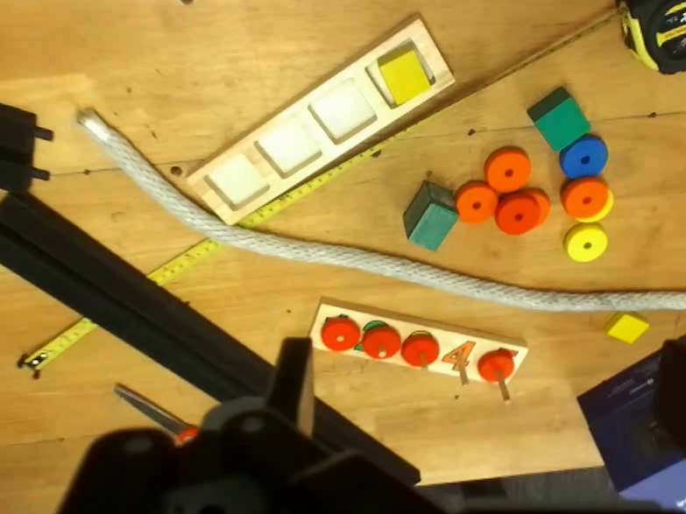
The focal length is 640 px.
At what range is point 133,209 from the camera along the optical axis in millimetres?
543

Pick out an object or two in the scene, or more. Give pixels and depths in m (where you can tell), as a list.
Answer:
- square yellow block (405, 75): 0.468 m
- wooden board (315, 129): 0.494 m
- white rope (348, 256)
- peg board (450, 350): 0.633 m
- tape measure (676, 24): 0.429 m

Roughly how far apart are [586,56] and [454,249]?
0.19 metres

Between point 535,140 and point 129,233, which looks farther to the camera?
point 129,233

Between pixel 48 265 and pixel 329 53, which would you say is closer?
pixel 329 53

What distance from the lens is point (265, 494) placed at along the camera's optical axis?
10.4 cm

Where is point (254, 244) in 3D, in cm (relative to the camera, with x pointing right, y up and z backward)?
(-7.5, 1.0, -55.0)

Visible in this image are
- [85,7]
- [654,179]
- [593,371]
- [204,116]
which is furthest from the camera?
[593,371]

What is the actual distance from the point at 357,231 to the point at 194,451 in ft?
1.48

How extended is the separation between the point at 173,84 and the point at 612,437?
0.52 m

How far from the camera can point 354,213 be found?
1.795 feet

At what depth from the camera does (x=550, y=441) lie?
730 mm

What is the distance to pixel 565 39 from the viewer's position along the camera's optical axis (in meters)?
0.47

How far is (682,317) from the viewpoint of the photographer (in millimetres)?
622

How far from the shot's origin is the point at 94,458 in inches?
4.12

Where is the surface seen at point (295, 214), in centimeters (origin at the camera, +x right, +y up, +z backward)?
(-4.0, 3.6, -54.7)

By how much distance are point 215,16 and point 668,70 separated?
31.9 centimetres

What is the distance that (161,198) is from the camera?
1.712 feet
